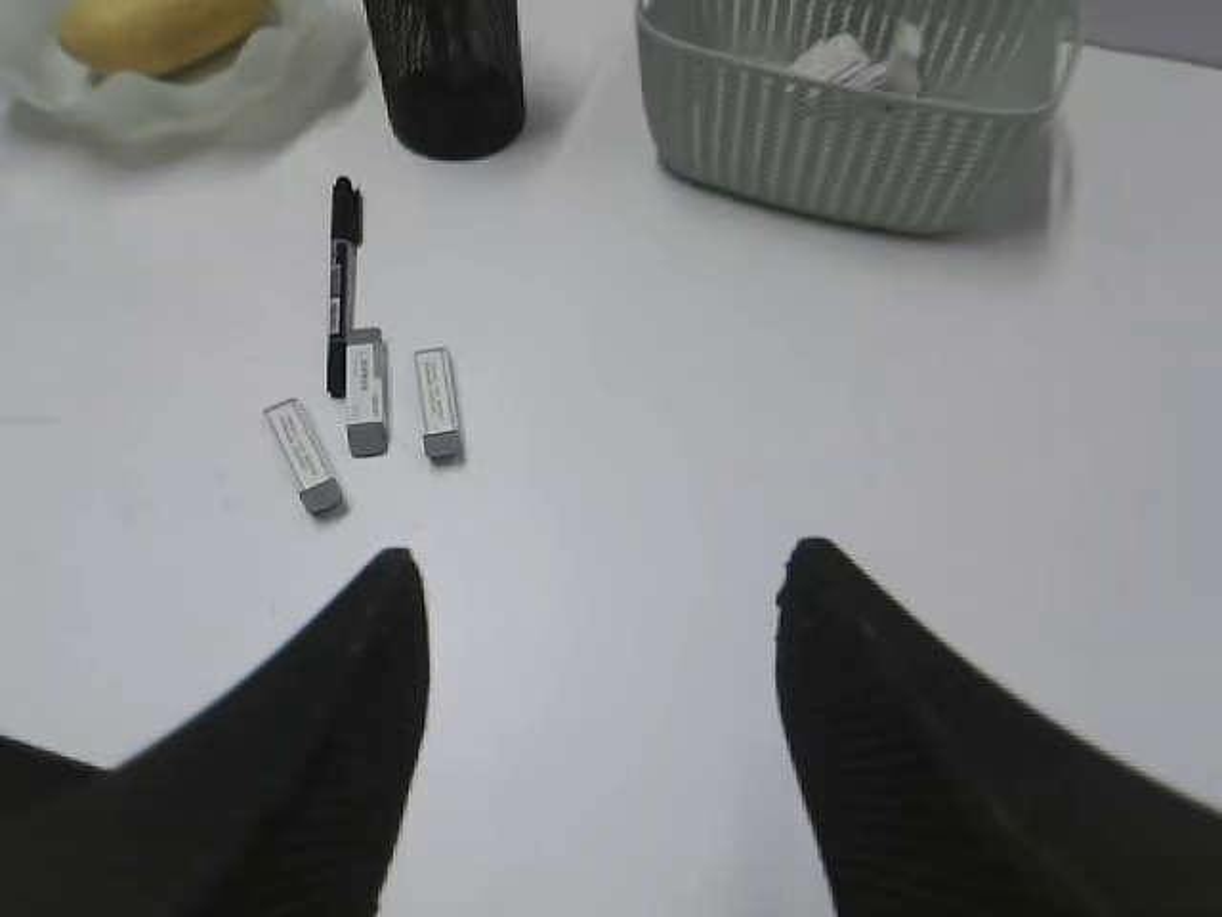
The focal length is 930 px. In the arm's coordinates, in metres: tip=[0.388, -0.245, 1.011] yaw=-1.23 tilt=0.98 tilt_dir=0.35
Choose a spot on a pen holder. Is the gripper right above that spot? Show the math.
Pen holder: pixel (449, 79)
Spot straight below the gripper: (614, 856)
Gap right in the image ≈ -0.075 m
Gap up in the image ≈ 0.351 m
Image right, in the arm's axes = (cos(yaw), sin(yaw)) = (cos(-1.23), sin(-1.23)) = (0.334, -0.942)
Image up, in the arm's axes = (-sin(yaw), cos(yaw)) = (0.942, 0.334)
Move = gap right · image right + gap up · image up = -0.075 · (0.334, -0.942) + 0.351 · (0.942, 0.334) = (0.306, 0.188) m
Target = tip + move = (0.388, -0.245) + (0.306, 0.188) = (0.694, -0.057) m
Distance to move = √(0.306² + 0.188²) = 0.359 m
Lined up (within 0.02 m)? 0.359 ≥ 0.02, so no
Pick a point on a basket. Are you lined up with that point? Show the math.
Basket: pixel (848, 134)
Spot straight below the gripper: (614, 856)
Gap right in the image ≈ 0.114 m
Gap up in the image ≈ 0.294 m
Image right, in the arm's axes = (cos(yaw), sin(yaw)) = (cos(-1.23), sin(-1.23)) = (0.334, -0.942)
Image up, in the arm's axes = (-sin(yaw), cos(yaw)) = (0.942, 0.334)
Move = gap right · image right + gap up · image up = 0.114 · (0.334, -0.942) + 0.294 · (0.942, 0.334) = (0.315, -0.009) m
Target = tip + move = (0.388, -0.245) + (0.315, -0.009) = (0.703, -0.254) m
Distance to move = √(0.315² + (-0.009)²) = 0.315 m
Lined up (within 0.02 m)? 0.315 ≥ 0.02, so no
